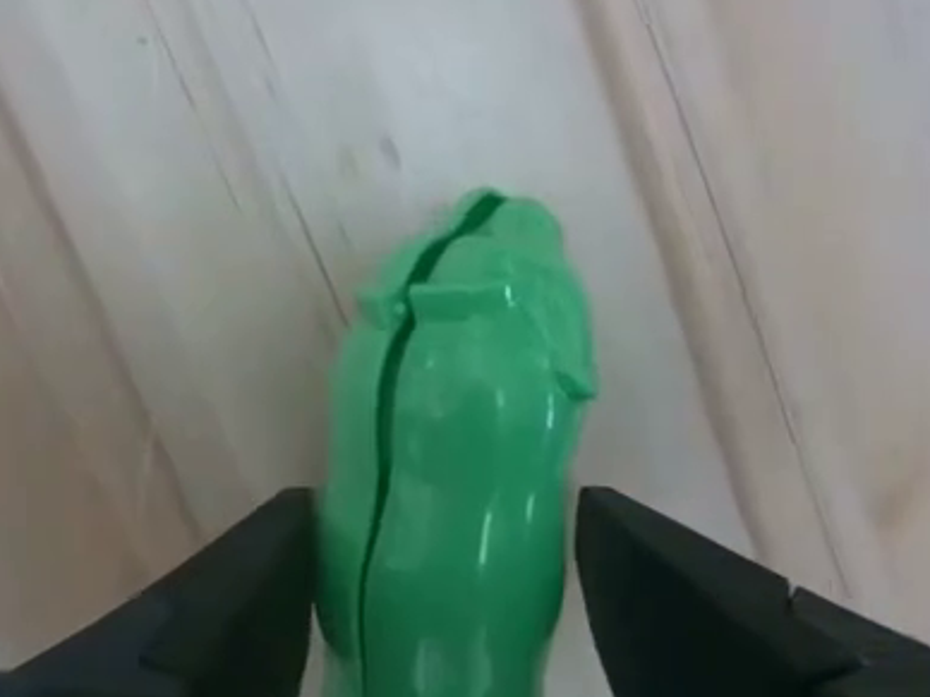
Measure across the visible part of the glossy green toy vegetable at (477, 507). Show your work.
True size ≈ 2.8 cm
Opposite edges: (324, 489), (564, 518)
Apparent size = √((564 − 324)² + (518 − 489)²) = 242 px
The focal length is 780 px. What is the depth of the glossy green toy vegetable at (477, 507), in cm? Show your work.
Depth = focal length × true size / apparent size = 780 × 2.8 / 242 = 9.0 cm
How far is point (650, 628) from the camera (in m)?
0.08
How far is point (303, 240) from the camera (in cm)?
10.8
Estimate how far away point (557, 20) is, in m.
0.11
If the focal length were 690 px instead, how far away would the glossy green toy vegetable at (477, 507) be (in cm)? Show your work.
Depth = focal length × true size / apparent size = 690 × 2.8 / 242 = 8.0 cm
